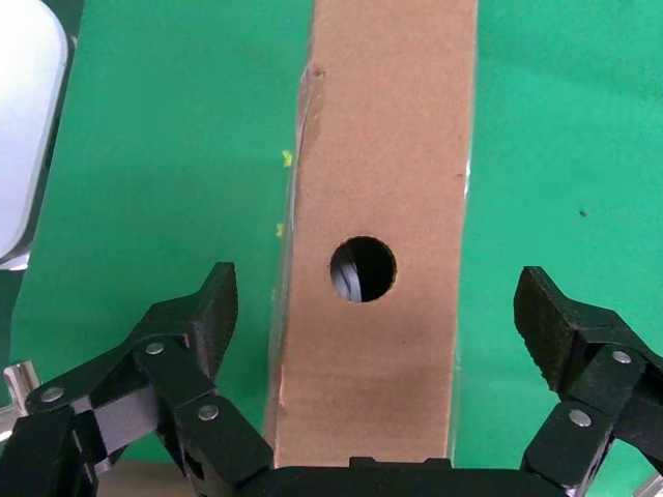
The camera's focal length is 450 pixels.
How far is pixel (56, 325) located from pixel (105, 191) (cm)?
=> I get 11.2 centimetres.
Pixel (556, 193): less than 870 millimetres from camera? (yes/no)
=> Yes
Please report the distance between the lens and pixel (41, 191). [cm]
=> I'd say 37.8 centimetres.
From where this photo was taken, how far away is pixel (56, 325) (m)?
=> It's 0.360 metres away.
